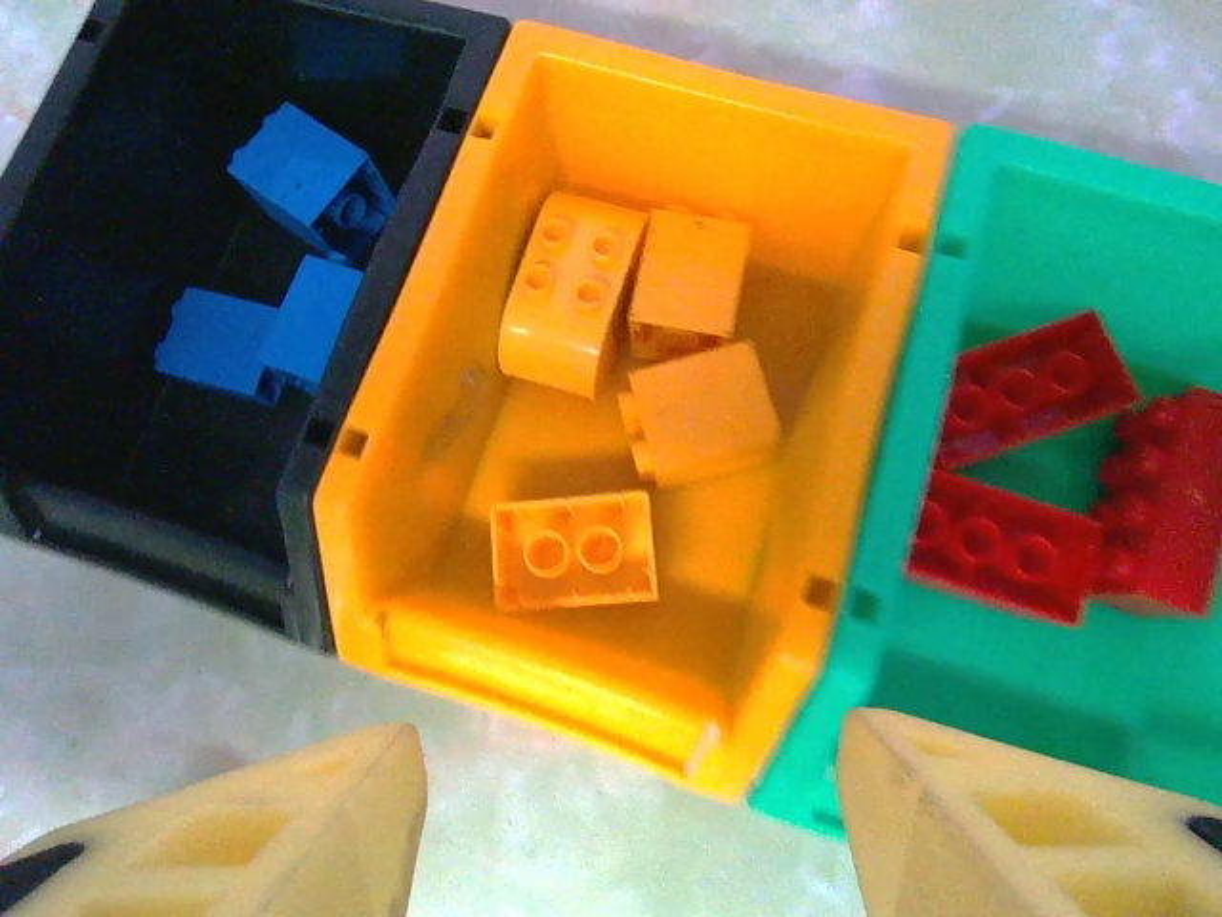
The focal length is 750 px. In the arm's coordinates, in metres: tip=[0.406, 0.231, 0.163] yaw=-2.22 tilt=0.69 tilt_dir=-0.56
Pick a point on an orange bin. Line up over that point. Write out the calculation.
Orange bin: pixel (690, 682)
Going straight down, the gripper lands at: (659, 699)
Offset right in the image ≈ 0.008 m
Offset up in the image ≈ 0.003 m
Image right, in the arm's axes = (cos(yaw), sin(yaw)) = (cos(-2.22), sin(-2.22)) = (-0.605, -0.797)
Image up, in the arm's axes = (-sin(yaw), cos(yaw)) = (0.797, -0.605)
Move = offset right × image right + offset up × image up = 0.008 × (-0.605, -0.797) + 0.003 × (0.797, -0.605) = (-0.002, -0.008) m
New position = tip + move = (0.406, 0.231) + (-0.002, -0.008) = (0.404, 0.223) m
Length of the move = √((-0.002)² + (-0.008)²) = 0.008 m
Already lined up (within 0.02 m)? 0.008 < 0.02, so yes
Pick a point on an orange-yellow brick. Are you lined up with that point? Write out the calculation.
Orange-yellow brick: pixel (566, 295)
Going straight down, the gripper lands at: (659, 699)
Offset right in the image ≈ -0.023 m
Offset up in the image ≈ 0.115 m
Image right, in the arm's axes = (cos(yaw), sin(yaw)) = (cos(-2.22), sin(-2.22)) = (-0.605, -0.797)
Image up, in the arm's axes = (-sin(yaw), cos(yaw)) = (0.797, -0.605)
Move = offset right × image right + offset up × image up = -0.023 × (-0.605, -0.797) + 0.115 × (0.797, -0.605) = (0.106, -0.051) m
New position = tip + move = (0.406, 0.231) + (0.106, -0.051) = (0.512, 0.180) m
Length of the move = √(0.106² + (-0.051)²) = 0.118 m
Lined up (within 0.02 m)? 0.118 ≥ 0.02, so no
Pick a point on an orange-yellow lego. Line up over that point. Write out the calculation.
Orange-yellow lego: pixel (694, 256)
Going straight down, the gripper lands at: (659, 699)
Offset right in the image ≈ 0.015 m
Offset up in the image ≈ 0.129 m
Image right, in the arm's axes = (cos(yaw), sin(yaw)) = (cos(-2.22), sin(-2.22)) = (-0.605, -0.797)
Image up, in the arm's axes = (-sin(yaw), cos(yaw)) = (0.797, -0.605)
Move = offset right × image right + offset up × image up = 0.015 × (-0.605, -0.797) + 0.129 × (0.797, -0.605) = (0.094, -0.090) m
New position = tip + move = (0.406, 0.231) + (0.094, -0.090) = (0.500, 0.141) m
Length of the move = √(0.094² + (-0.090)²) = 0.130 m
Already lined up (within 0.02 m)? 0.130 ≥ 0.02, so no
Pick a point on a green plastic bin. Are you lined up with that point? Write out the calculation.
Green plastic bin: pixel (1054, 230)
Going straight down, the gripper lands at: (659, 699)
Offset right in the image ≈ 0.110 m
Offset up in the image ≈ 0.117 m
Image right, in the arm's axes = (cos(yaw), sin(yaw)) = (cos(-2.22), sin(-2.22)) = (-0.605, -0.797)
Image up, in the arm's axes = (-sin(yaw), cos(yaw)) = (0.797, -0.605)
Move = offset right × image right + offset up × image up = 0.110 × (-0.605, -0.797) + 0.117 × (0.797, -0.605) = (0.027, -0.158) m
New position = tip + move = (0.406, 0.231) + (0.027, -0.158) = (0.433, 0.073) m
Length of the move = √(0.027² + (-0.158)²) = 0.160 m
Lined up (within 0.02 m)? 0.160 ≥ 0.02, so no
